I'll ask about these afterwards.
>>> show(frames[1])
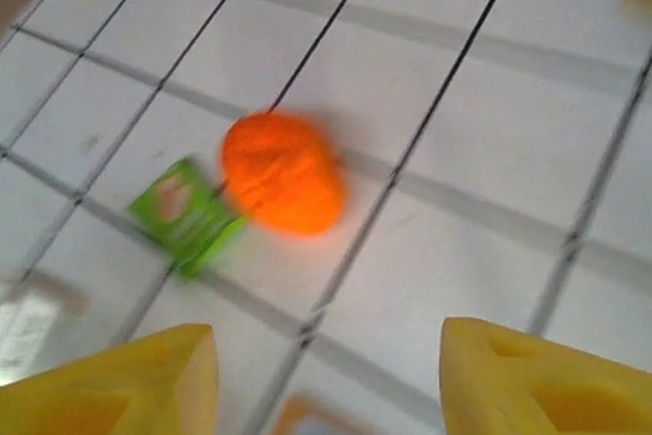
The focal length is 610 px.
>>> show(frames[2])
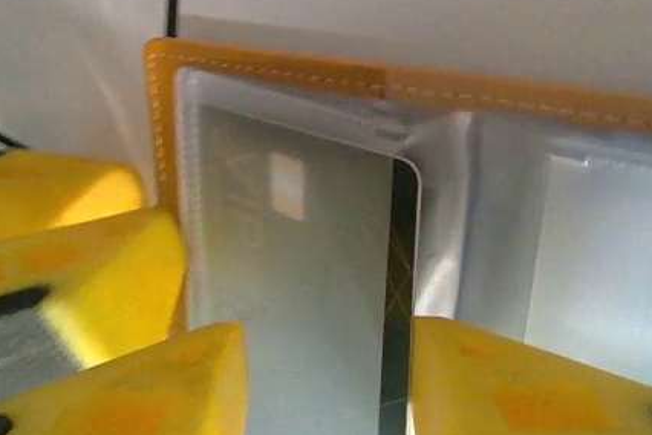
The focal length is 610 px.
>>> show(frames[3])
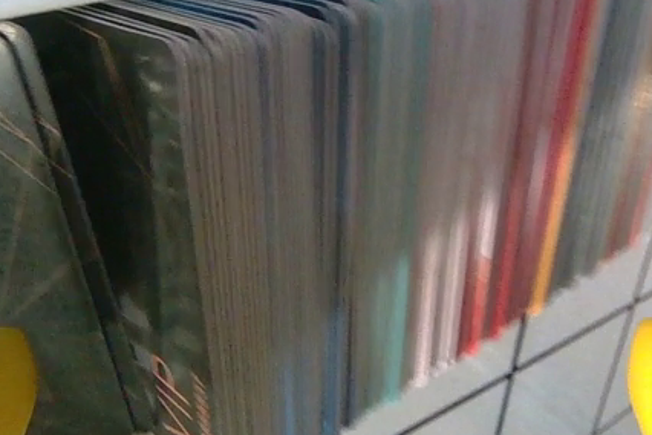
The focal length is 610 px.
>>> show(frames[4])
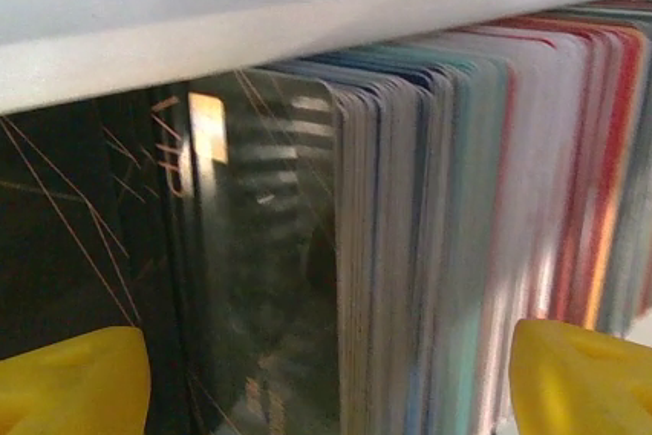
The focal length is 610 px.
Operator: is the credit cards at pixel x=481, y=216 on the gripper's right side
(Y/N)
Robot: Y.
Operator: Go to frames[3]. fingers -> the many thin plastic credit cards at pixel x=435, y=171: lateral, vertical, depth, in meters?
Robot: 0.019 metres to the right, 0.019 metres up, 0.023 metres forward.
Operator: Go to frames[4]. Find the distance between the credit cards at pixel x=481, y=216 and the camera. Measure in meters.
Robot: 0.107 metres.
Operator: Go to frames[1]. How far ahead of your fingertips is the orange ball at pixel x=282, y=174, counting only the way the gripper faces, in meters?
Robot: 0.199 metres.
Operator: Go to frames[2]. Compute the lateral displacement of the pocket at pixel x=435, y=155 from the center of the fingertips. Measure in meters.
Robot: 0.017 metres to the right.
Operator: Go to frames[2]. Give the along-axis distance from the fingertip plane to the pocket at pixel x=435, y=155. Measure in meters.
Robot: 0.015 metres.
